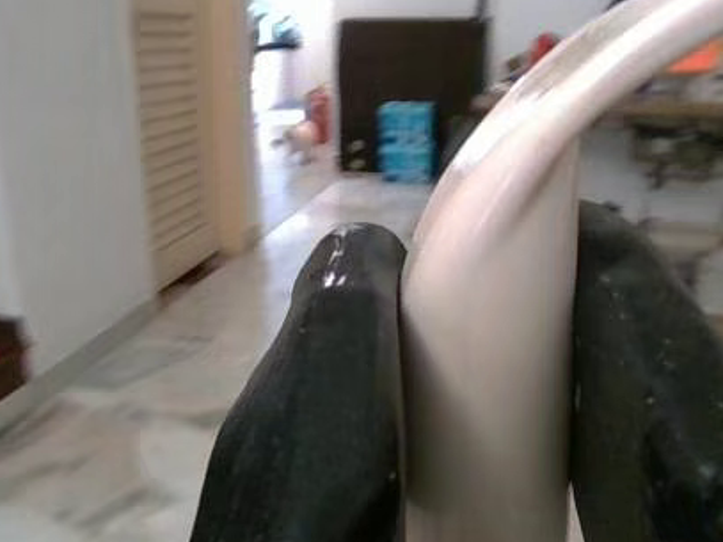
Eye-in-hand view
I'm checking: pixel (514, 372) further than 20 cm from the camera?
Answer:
Nope.
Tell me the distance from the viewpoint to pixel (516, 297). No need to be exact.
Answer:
Looks like 7 cm.
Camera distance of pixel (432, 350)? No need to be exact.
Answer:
About 7 cm.
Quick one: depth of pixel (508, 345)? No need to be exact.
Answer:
7 cm, roughly.
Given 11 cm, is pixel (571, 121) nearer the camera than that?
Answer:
Yep.
